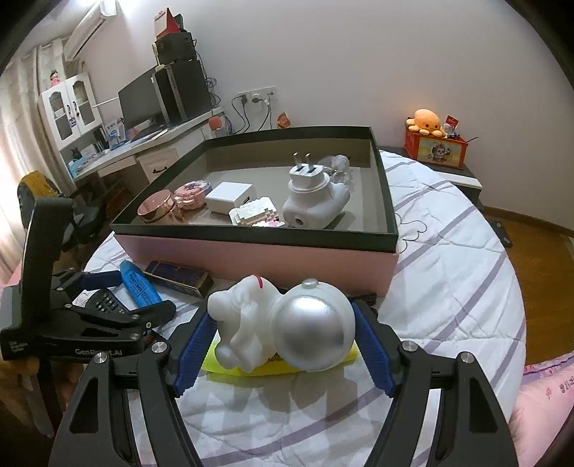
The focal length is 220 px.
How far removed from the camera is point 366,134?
0.264 m

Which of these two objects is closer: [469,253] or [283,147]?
[469,253]

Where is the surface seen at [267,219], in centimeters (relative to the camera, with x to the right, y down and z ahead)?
(-1.3, -2.4, 19.5)

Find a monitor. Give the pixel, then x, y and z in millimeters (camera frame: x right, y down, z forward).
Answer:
(144, 104), at (-943, -963, 1057)

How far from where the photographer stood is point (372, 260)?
0.409 ft

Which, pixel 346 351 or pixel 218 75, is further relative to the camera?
pixel 218 75

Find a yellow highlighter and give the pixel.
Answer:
(280, 363)

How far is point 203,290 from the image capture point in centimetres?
17.4

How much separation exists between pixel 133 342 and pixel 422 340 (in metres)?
0.184

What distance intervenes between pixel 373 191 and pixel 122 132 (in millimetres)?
2134

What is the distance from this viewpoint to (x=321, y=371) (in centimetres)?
11.7

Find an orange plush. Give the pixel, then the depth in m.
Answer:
(427, 122), 0.749 m

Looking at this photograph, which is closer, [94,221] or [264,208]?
[264,208]

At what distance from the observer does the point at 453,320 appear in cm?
11.6

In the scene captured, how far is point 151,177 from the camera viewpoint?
102.1 centimetres

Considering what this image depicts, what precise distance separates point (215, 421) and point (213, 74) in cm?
151.5

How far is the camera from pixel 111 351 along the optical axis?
0.097m

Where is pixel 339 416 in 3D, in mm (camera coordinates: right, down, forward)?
(32, 95, 94)

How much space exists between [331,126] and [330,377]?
11.73 inches

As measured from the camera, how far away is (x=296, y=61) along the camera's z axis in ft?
2.874
